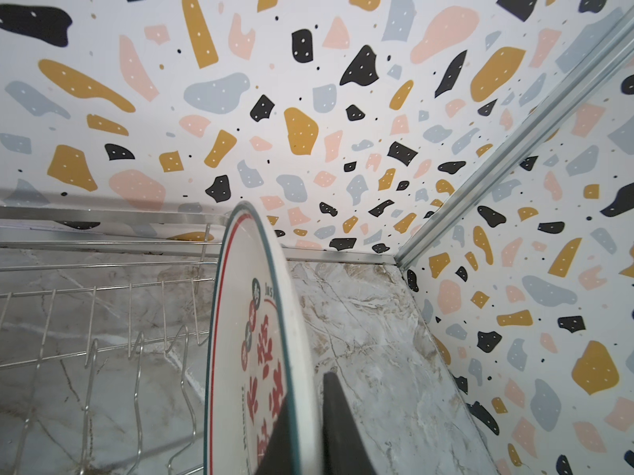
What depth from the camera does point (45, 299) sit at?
0.266 m

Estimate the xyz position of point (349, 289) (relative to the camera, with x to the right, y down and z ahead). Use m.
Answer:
(0.056, 0.083, 0.459)

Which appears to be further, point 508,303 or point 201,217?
point 508,303

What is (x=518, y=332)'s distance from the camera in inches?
16.60

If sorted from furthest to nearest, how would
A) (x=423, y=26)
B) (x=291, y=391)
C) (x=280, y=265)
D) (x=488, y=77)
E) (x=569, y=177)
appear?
(x=569, y=177) → (x=488, y=77) → (x=423, y=26) → (x=280, y=265) → (x=291, y=391)

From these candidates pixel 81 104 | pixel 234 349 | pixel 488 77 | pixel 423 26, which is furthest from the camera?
pixel 488 77

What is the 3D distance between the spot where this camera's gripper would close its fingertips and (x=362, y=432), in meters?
0.290

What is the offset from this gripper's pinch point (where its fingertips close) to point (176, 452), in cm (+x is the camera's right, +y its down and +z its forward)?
(-12.7, 13.1, 14.4)

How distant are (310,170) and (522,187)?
1.135ft

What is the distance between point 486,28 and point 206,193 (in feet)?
1.226

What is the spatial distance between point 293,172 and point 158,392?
0.277 m

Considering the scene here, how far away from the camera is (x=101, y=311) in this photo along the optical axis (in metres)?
0.281

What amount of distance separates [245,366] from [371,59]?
0.297 meters

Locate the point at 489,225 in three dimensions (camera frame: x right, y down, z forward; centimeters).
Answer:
(30.3, -1.9, 47.0)

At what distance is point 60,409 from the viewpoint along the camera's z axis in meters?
0.225

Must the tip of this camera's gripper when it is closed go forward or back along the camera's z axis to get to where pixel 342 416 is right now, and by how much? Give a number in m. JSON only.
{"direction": "back", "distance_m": 0.023}

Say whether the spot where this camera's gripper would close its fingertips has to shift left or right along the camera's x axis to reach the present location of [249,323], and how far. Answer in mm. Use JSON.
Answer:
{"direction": "left", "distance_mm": 42}

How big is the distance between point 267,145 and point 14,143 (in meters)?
0.242

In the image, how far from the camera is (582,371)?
1.174ft

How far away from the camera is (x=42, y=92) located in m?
0.230

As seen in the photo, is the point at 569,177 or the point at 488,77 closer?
the point at 488,77

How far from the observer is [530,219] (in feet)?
1.374

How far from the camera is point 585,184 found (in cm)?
36.7

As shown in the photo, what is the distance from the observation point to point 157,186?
326mm

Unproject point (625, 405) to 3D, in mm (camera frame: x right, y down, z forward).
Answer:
(371, 188, 323)

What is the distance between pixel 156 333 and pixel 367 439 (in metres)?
0.270

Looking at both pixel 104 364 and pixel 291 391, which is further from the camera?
pixel 104 364
